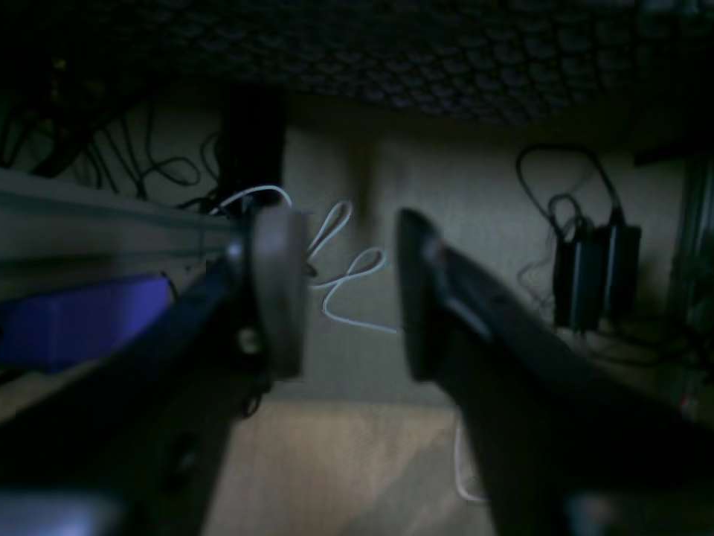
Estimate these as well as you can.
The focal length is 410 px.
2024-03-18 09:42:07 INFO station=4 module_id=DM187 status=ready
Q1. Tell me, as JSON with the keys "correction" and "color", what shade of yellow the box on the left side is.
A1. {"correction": "The box on the left is not yellow.", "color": "blue-purple"}

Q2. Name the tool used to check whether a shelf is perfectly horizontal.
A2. A spirit level

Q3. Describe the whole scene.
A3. The photo shows a dimly lit space seen between two dark, blurry gripper fingers. Thin white and black cables lie around, with small black boxes on the right and a blue-purple box on the left. A dark, scale-patterned surface runs along the top.

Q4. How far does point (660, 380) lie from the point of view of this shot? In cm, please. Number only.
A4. 98.3

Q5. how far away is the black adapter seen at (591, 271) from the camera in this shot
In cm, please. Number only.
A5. 92.8

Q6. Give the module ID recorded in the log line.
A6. DM187

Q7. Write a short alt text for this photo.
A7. A dark gripper's-eye view of a dim space with loose cables, black boxes and a blue-purple box.

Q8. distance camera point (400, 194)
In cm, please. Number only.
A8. 91.3

